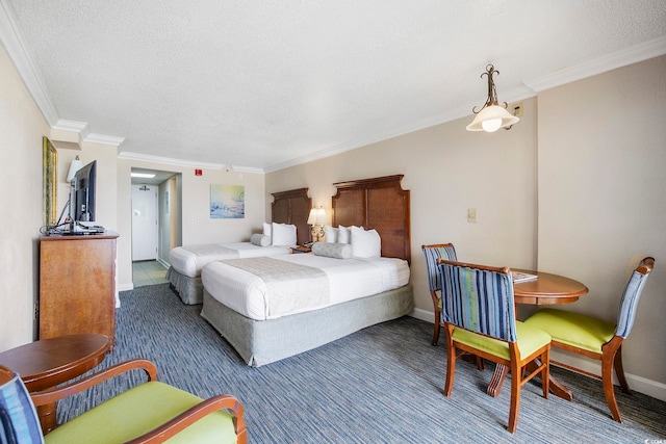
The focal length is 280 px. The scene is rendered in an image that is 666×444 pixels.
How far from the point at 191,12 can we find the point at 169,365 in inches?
103

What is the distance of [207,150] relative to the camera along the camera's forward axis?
4887mm

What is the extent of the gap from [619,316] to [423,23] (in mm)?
2189

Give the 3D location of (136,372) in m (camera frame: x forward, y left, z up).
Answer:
(2.32, 1.61, -1.24)

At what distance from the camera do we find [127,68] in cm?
225

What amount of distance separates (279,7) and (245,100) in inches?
54.1

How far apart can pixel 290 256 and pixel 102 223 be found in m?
2.75

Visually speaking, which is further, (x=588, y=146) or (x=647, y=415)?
(x=588, y=146)

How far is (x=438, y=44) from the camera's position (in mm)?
1976

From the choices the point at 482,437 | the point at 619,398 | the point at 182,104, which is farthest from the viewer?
the point at 182,104

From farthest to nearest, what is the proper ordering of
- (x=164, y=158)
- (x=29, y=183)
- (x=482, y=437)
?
(x=164, y=158) > (x=29, y=183) > (x=482, y=437)

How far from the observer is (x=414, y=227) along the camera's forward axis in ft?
11.9

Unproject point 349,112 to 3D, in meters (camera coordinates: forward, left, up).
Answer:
(3.25, -0.19, 1.25)

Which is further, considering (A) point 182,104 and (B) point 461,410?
(A) point 182,104

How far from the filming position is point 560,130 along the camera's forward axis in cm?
241

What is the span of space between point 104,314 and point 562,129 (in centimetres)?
433

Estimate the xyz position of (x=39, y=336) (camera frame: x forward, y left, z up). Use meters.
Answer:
(2.38, 2.47, -0.96)

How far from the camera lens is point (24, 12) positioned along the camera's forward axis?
166 centimetres

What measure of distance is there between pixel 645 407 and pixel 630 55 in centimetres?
246

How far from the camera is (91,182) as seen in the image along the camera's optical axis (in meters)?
2.65

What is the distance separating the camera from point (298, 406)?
6.30 feet

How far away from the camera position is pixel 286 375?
229 centimetres

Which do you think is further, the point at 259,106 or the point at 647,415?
the point at 259,106
